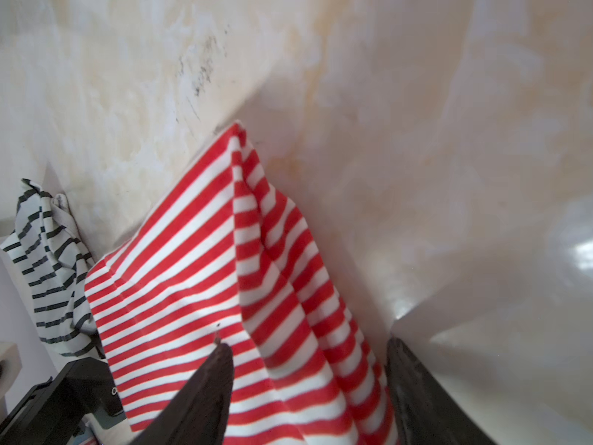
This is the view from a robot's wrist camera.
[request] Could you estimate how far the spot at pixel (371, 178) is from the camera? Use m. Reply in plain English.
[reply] Depth: 0.083 m.
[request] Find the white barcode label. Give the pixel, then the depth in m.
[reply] There isn't a white barcode label in this view.
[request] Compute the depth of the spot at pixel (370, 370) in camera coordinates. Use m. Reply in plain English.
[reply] Its depth is about 0.092 m.
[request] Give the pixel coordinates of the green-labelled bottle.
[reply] I can't tell, because I don't see any green-labelled bottle.
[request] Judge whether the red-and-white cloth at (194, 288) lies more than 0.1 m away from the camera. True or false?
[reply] true
